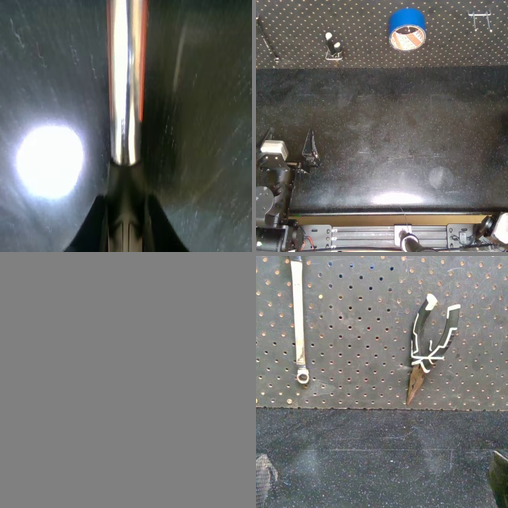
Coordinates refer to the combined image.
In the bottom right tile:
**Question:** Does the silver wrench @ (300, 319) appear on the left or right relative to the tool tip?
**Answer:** left

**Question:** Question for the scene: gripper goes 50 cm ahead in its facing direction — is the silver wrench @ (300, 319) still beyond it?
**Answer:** no

